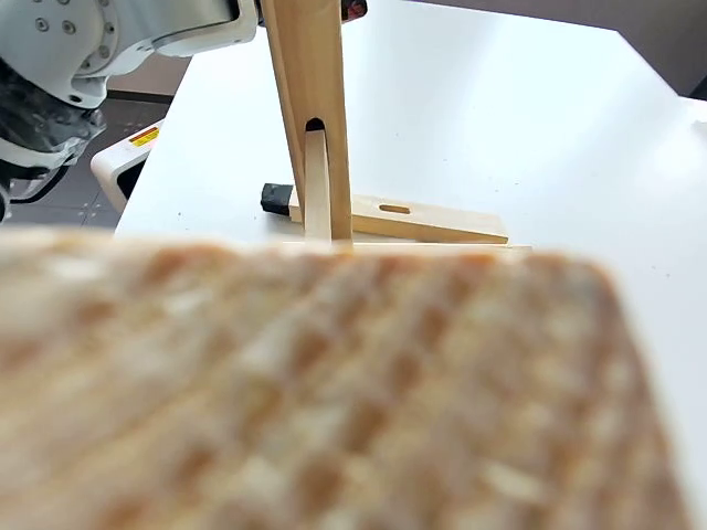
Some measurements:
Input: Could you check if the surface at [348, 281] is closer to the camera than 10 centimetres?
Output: yes
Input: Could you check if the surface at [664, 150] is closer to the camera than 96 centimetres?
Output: yes
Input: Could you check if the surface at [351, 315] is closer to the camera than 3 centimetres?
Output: no
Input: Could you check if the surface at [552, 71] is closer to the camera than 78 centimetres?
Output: yes
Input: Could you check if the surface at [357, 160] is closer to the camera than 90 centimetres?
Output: yes
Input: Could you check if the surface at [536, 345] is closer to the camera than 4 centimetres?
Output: no
